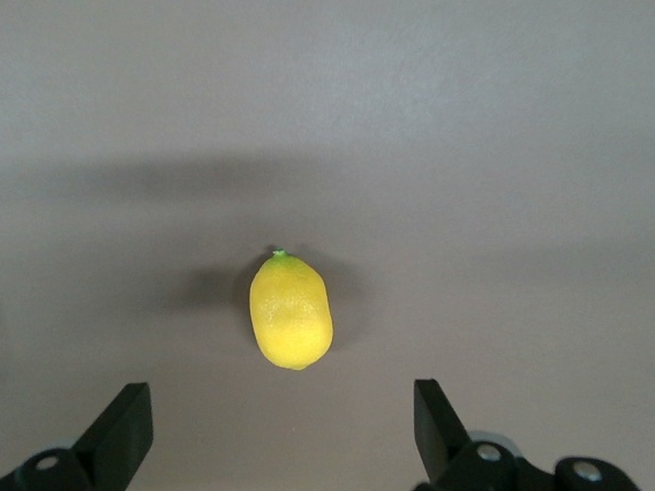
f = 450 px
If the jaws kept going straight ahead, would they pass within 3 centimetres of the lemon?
Yep.
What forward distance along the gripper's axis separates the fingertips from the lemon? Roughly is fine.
15 centimetres more.
